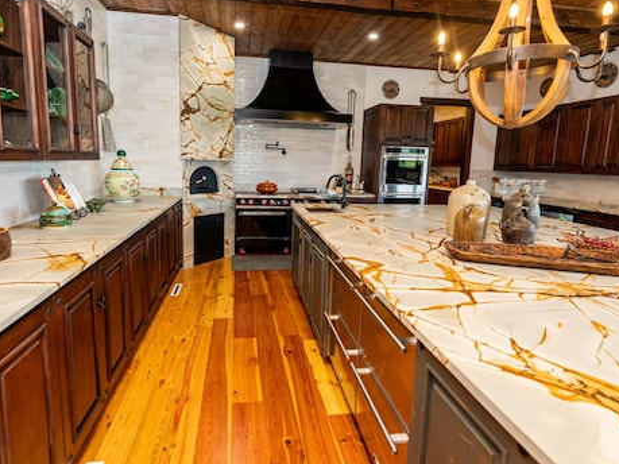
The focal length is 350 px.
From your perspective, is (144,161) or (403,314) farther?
(144,161)

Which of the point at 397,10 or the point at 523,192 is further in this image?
the point at 397,10

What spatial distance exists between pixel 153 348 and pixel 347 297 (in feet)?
5.03

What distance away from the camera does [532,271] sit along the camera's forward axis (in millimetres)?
1461

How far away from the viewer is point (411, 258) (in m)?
1.62

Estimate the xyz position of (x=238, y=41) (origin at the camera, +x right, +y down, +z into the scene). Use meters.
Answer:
(-0.91, -2.42, 4.30)

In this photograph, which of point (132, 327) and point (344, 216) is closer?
point (132, 327)

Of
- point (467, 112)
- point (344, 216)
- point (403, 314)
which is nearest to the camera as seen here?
point (403, 314)

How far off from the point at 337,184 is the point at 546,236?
3.26 m

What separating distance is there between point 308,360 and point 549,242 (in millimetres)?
1614

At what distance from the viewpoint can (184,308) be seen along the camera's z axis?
3123 millimetres

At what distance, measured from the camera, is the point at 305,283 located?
2.91 meters

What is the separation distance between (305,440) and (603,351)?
1.37 m

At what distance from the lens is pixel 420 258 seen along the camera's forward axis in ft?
5.30

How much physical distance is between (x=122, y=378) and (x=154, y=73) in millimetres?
3120

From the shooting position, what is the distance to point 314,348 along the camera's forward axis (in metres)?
2.58

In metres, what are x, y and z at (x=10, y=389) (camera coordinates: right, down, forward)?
(-0.84, 0.44, 0.99)

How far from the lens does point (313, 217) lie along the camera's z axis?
266 centimetres

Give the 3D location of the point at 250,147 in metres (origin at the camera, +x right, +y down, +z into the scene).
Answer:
(-0.86, -1.23, 5.00)

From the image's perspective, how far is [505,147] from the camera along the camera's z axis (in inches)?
211

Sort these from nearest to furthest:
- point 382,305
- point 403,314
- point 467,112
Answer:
point 403,314 < point 382,305 < point 467,112

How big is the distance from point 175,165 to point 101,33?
4.85ft

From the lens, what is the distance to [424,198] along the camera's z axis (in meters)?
5.16
